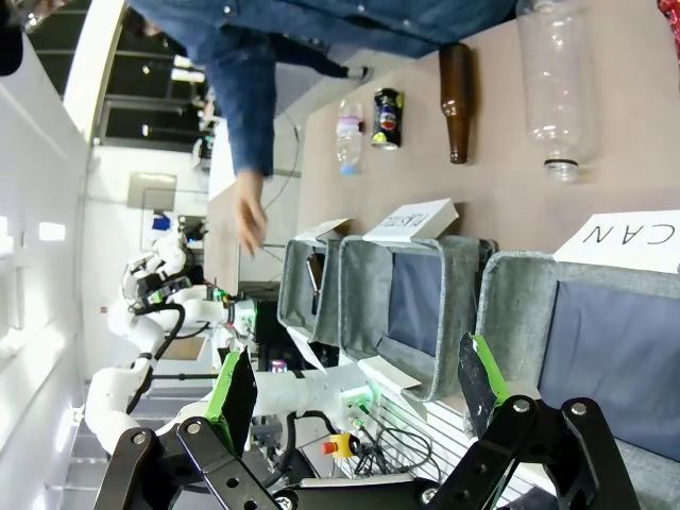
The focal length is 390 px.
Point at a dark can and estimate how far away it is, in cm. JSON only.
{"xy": [388, 98], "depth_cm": 68.8}
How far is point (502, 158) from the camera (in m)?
0.497
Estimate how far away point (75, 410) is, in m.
4.030
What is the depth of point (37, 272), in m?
3.052
